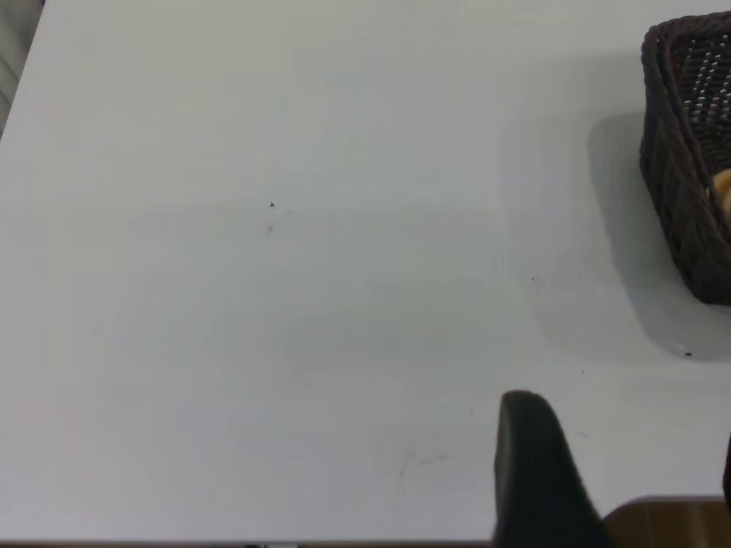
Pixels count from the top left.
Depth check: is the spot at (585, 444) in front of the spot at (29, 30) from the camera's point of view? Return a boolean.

True

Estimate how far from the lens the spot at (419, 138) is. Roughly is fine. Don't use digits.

Five hundred thirty millimetres

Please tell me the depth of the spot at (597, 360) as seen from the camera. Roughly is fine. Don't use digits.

Four hundred forty-six millimetres

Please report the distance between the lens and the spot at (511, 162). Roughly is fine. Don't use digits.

Five hundred eighteen millimetres

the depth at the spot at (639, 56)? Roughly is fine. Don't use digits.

Five hundred sixty-one millimetres

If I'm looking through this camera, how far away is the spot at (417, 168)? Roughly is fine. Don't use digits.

Five hundred eighteen millimetres

